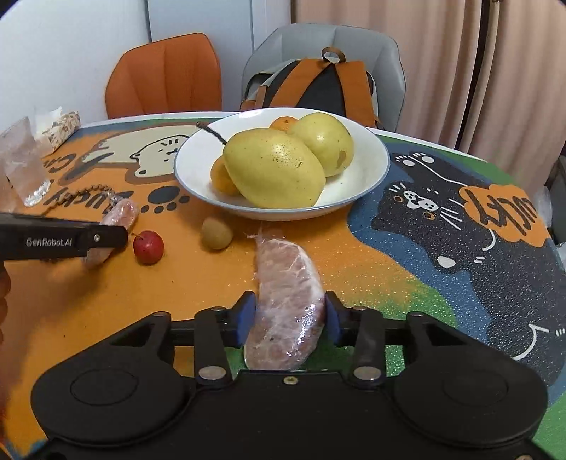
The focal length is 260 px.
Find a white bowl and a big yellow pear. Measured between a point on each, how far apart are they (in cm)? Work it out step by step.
White bowl: pixel (195, 159), depth: about 25.1 cm
Big yellow pear: pixel (323, 133), depth: about 21.5 cm
Difference in the image plane: about 12.6 cm
Depth difference = 25.1 - 21.5 = 3.6 cm
Total distance = sqrt(difference in the image plane^2 + depth difference^2) = sqrt(12.6^2 + 3.6^2) = 13.1 cm
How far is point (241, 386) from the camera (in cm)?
5.3
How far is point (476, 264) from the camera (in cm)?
19.3
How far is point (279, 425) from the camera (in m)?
0.042
